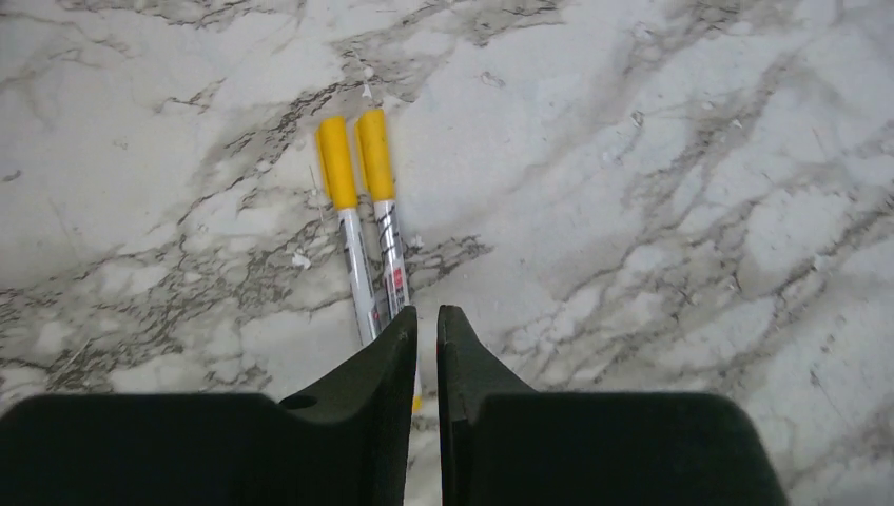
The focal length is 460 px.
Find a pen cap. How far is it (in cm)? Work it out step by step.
Position in the image: (333, 148)
Edges: (328, 118), (343, 208)
Size in pixels = sqrt((343 - 328)^2 + (208 - 118)^2) = 91 px
Actual size ≈ 4.1 cm
Distance from the camera = focal length * actual size / size in pixels = 460 * 4.1 / 91 = 20.7 cm
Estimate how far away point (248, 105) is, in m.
0.210
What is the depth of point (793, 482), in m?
0.254
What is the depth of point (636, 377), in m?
0.240
